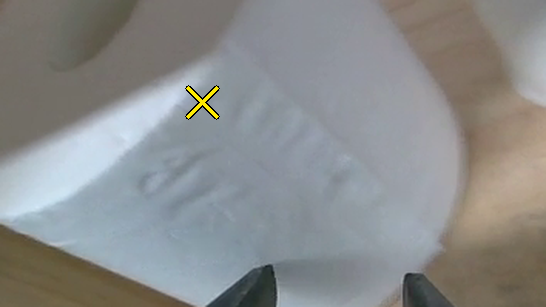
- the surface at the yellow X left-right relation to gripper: Left
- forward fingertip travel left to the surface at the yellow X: 6 millimeters
